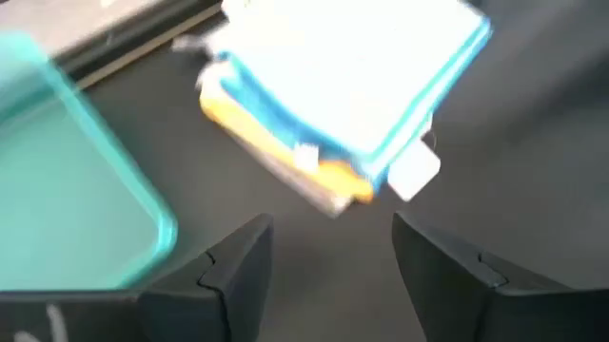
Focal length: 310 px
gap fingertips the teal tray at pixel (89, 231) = 0.231 meters
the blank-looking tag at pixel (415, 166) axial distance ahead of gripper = 0.181 meters
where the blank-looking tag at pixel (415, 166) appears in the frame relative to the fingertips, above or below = above
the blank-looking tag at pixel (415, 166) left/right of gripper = right
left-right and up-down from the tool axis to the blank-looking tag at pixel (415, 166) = right: 0.092 meters, down: 0.038 meters
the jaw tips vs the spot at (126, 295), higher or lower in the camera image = higher
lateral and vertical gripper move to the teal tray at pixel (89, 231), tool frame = left: 0.186 meters, down: 0.072 meters
